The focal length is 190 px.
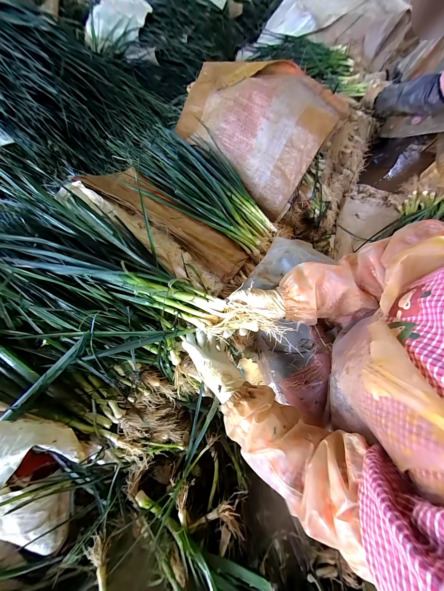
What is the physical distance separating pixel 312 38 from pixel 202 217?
1532mm

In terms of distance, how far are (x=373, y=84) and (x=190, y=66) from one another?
0.99 metres

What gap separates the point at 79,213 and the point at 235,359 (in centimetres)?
50.4

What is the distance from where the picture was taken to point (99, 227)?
1.443ft

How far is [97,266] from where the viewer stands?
0.38 meters

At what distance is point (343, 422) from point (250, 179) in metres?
0.82

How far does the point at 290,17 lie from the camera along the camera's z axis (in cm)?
121.1

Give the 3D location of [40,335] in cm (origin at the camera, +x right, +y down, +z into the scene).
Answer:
(-35.6, 7.9, 37.8)

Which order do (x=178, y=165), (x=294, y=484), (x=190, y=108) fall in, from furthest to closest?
1. (x=190, y=108)
2. (x=178, y=165)
3. (x=294, y=484)

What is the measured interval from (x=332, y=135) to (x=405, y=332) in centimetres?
84.6

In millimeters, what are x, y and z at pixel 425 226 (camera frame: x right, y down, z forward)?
(295, -100, 279)

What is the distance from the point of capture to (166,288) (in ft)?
1.24

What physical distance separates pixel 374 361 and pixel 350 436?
118mm

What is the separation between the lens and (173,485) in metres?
0.48

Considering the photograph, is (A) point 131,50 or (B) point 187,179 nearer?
(B) point 187,179

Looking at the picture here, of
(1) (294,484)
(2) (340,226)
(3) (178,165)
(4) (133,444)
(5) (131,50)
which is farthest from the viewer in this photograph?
(5) (131,50)

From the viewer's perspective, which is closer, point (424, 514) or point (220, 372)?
point (424, 514)

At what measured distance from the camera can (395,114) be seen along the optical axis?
913 mm

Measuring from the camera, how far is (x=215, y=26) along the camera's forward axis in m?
1.23

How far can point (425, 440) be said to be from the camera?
153 mm

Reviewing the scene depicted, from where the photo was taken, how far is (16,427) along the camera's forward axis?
308 mm

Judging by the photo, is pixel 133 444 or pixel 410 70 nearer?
pixel 133 444

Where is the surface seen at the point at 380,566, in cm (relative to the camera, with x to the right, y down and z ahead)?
(13.3, 22.9, 16.3)
